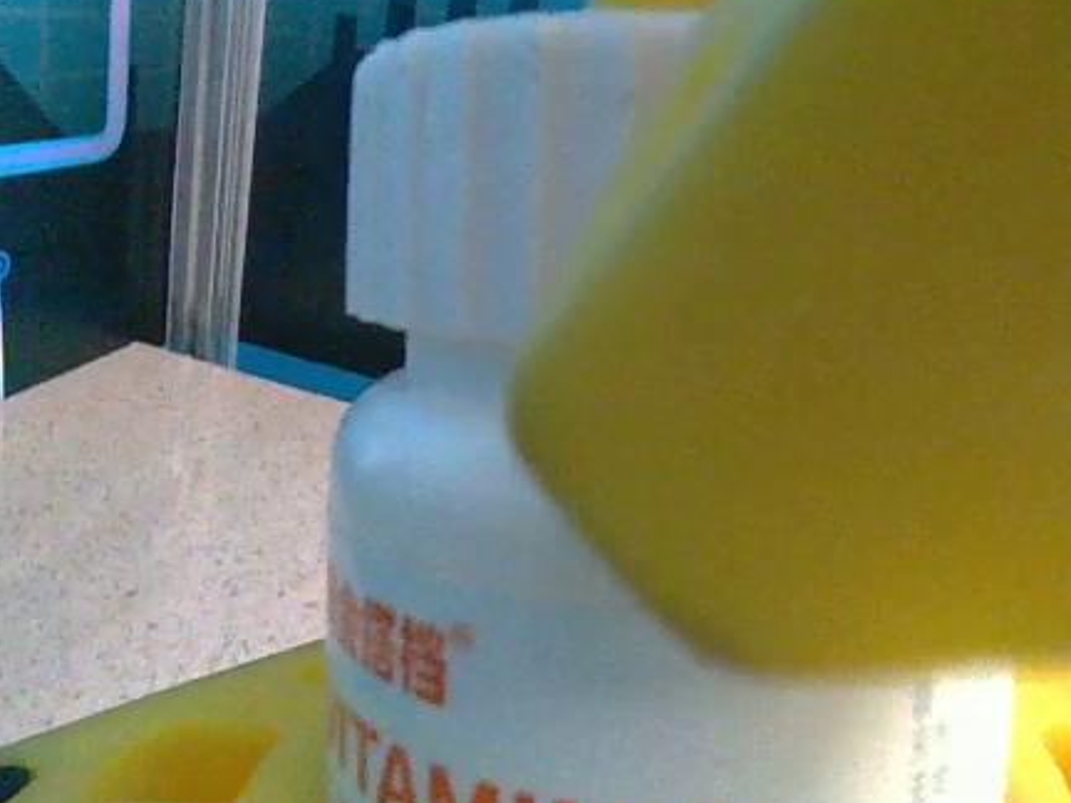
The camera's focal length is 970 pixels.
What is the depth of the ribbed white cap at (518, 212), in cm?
4.7
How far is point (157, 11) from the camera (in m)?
0.631
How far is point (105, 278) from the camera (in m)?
0.649
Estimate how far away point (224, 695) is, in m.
0.074
